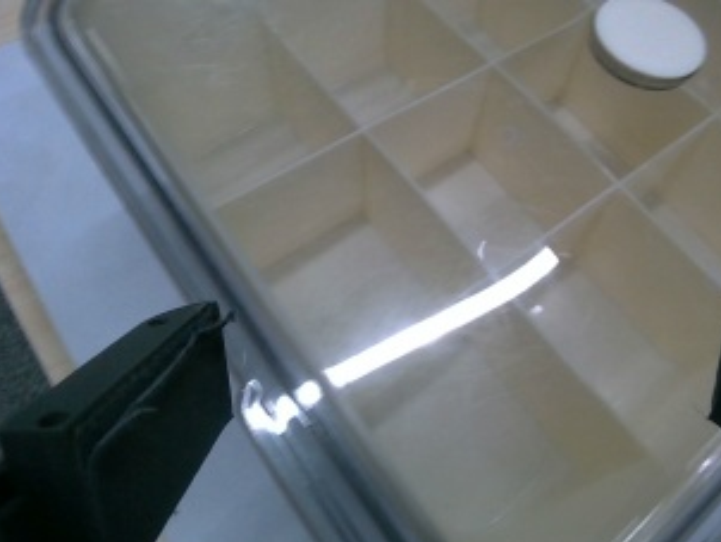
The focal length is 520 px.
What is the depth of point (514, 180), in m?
0.212
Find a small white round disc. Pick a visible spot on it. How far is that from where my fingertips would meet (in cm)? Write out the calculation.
Where the fingertips would meet: at (464, 321), depth ≈ 11.4 cm
Small white round disc: at (650, 48), depth ≈ 15.5 cm
Forward = object depth - fingertip depth = 15.5 - 11.4 = 4.1 cm
Right of the fingertips ≈ 6.0 cm
Down from the fingertips ≈ -7.9 cm
Total distance = sqrt(forward^2 + right^2 + down^2) = sqrt(4.1^2 + 6.0^2 + (-7.9)^2) = 10.7 cm
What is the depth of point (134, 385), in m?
0.066
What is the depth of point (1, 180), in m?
0.199
